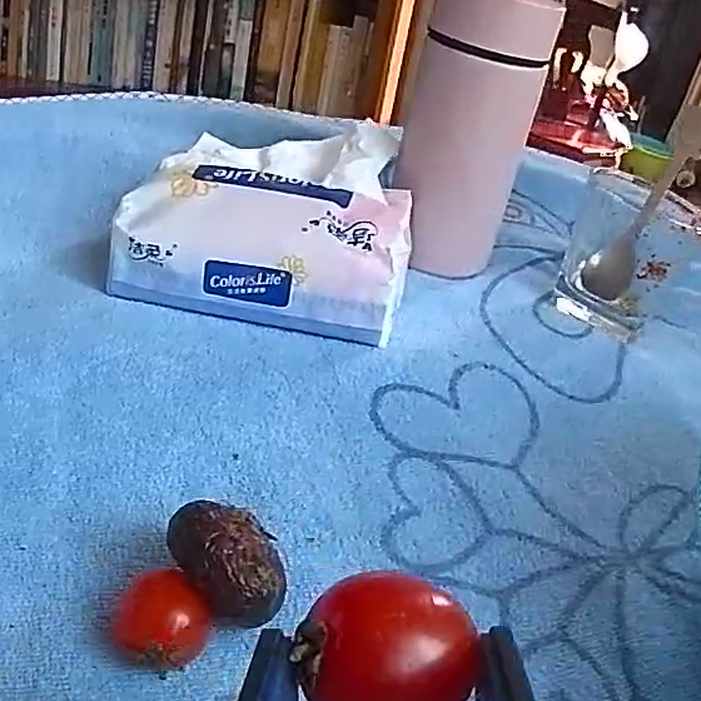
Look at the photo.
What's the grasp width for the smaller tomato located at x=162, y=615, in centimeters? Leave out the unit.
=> 2.5
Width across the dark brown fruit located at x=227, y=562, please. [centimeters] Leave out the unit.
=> 2.4
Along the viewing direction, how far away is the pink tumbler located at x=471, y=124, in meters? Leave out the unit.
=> 0.353
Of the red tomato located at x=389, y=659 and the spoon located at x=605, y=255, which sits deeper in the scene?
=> spoon
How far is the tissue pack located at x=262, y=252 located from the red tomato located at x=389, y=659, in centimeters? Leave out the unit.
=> 23.1
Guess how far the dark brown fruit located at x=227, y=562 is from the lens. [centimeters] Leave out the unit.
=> 19.0
